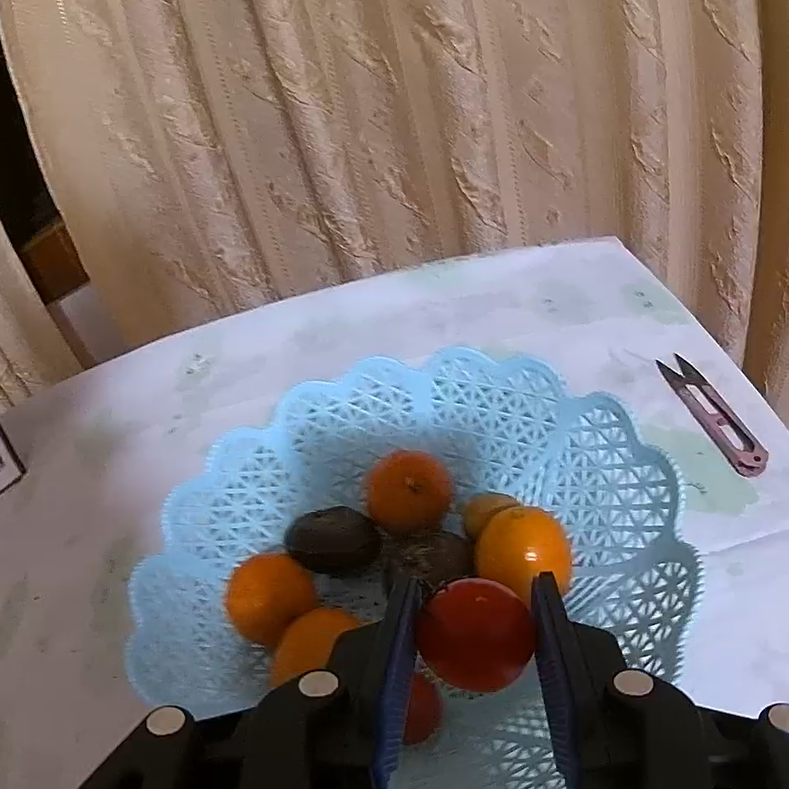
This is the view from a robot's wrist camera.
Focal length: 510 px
closer to viewer the red tomato located at (474, 634) vs the dark fruit located at (336, 540) - the red tomato
the red tomato located at (474, 634) width (real) - 1.1 inches
distance from camera to the light blue lattice basket - 9.2 inches
